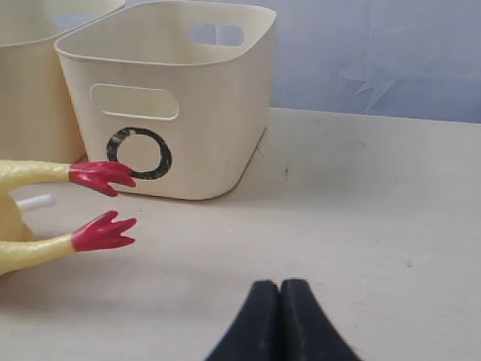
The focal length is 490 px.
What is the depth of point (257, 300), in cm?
10.4
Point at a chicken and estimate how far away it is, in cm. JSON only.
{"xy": [0, 244], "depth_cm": 34.1}
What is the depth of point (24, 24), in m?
0.651
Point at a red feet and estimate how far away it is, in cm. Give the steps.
Position in the image: (99, 234)
Endpoints: (102, 214), (105, 248)
Size in the image = √((105 − 102)² + (248 − 214)²) = 34 px
True size ≈ 2.3 cm
Depth = focal length × true size / size in the image = 490 × 2.3 / 34 = 33.1 cm
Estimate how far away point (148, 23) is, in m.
0.587
